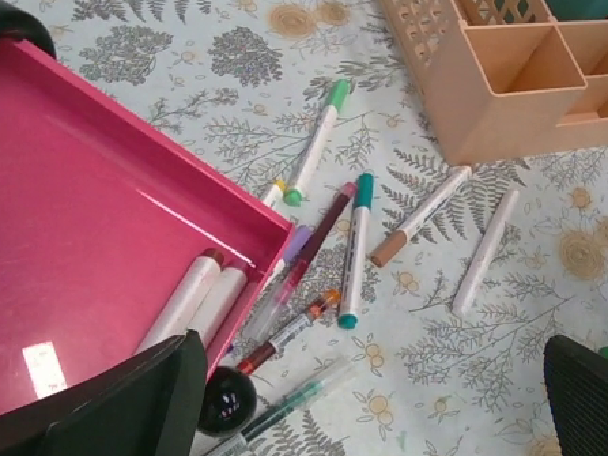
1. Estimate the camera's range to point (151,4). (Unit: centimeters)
50.8 centimetres
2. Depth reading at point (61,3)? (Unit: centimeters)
49.5 centimetres
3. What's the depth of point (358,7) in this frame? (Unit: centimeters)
54.2 centimetres
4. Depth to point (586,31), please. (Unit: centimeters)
45.3 centimetres
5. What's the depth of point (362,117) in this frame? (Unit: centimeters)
48.4 centimetres
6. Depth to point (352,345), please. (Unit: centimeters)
39.1 centimetres
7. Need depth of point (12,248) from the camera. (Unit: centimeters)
26.1 centimetres
